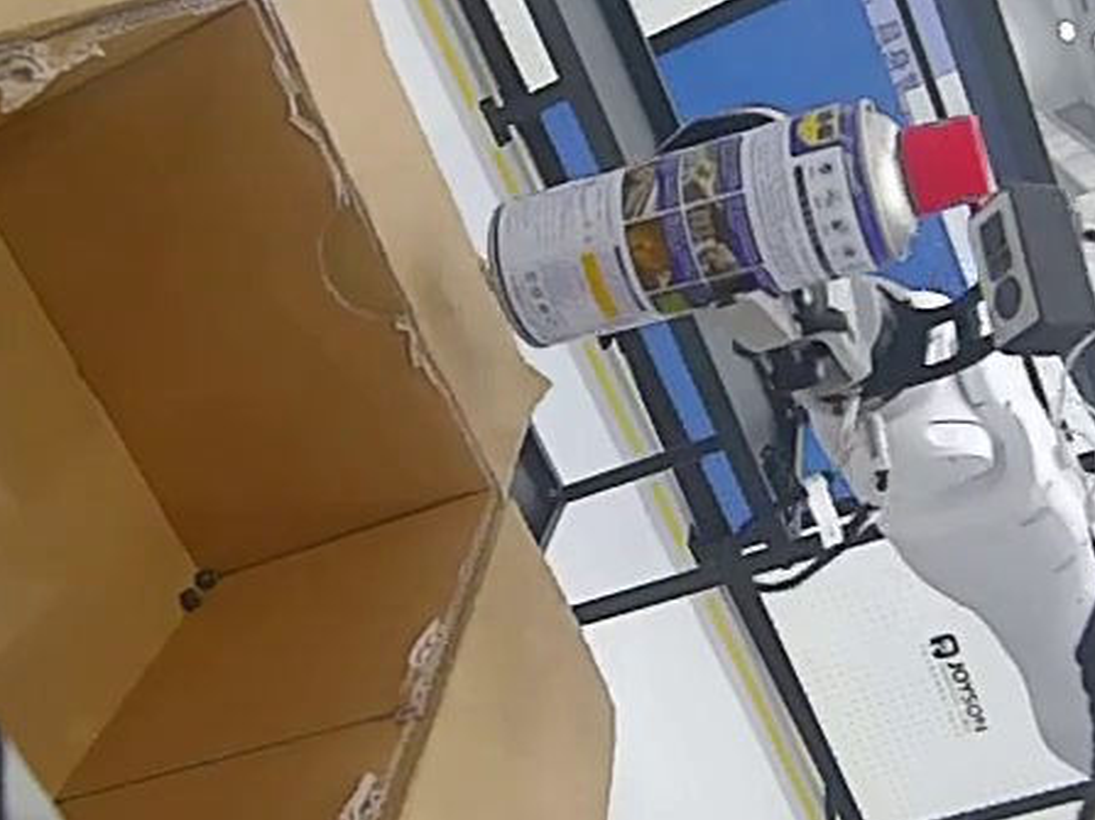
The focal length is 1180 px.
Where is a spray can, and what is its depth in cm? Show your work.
Location: (745, 204)
Edge pixels: (717, 122), (757, 291)
Size in the image = √((757 - 717)² + (291 - 122)²) = 174 px
Real size ≈ 6.9 cm
Depth = focal length · real size / size in the image = 1180 · 6.9 / 174 = 46.8 cm
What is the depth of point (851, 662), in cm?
342.3
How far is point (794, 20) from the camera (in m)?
3.014
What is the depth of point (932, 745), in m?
3.485
